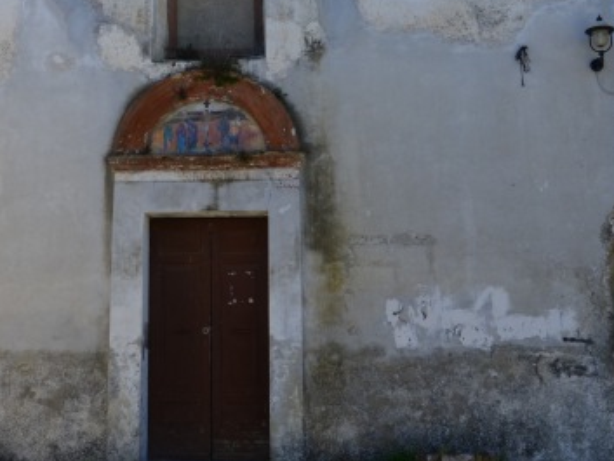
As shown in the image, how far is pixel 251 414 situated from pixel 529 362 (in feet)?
8.01

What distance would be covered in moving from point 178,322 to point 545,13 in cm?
440

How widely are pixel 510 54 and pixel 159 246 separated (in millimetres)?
3669

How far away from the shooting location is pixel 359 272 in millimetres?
7719

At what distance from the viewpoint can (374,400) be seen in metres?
7.57

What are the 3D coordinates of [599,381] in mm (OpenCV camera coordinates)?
(2429, 1255, 7617)

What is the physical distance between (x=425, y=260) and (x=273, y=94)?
2.01 m

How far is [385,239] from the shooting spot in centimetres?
776

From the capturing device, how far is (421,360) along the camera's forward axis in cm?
763

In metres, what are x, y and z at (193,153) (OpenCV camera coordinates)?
(-1.05, -0.71, 7.88)

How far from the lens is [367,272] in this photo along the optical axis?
25.3 feet

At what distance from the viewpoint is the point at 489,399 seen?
7605mm

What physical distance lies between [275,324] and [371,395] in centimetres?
101

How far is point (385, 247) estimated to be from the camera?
775 centimetres

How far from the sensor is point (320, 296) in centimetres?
769

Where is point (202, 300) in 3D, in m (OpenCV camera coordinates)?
(-0.97, 0.64, 7.95)

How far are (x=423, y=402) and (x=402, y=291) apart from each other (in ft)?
3.12

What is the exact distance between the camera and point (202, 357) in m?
7.88
